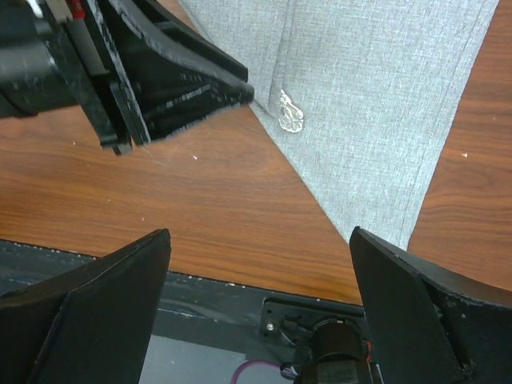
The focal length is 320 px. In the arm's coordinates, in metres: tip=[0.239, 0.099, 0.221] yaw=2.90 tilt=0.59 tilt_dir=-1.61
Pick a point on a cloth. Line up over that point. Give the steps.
Cloth: pixel (374, 71)
Going straight down, the gripper lands at: (285, 158)
Offset right in the image: about 0.084 m
Offset up in the image: about 0.089 m
Image right, in the arm's axes = (cos(yaw), sin(yaw)) = (cos(2.90), sin(2.90)) = (-0.971, 0.239)
Image up, in the arm's axes = (-sin(yaw), cos(yaw)) = (-0.239, -0.971)
Move = offset right * image right + offset up * image up = 0.084 * (-0.971, 0.239) + 0.089 * (-0.239, -0.971) = (-0.103, -0.066) m
Goal = tip + move = (0.239, 0.099) + (-0.103, -0.066) = (0.136, 0.033) m
Distance to move = sqrt((-0.103)^2 + (-0.066)^2) = 0.122 m
Lined up to begin with (within 0.02 m)? 0.122 >= 0.02, so no
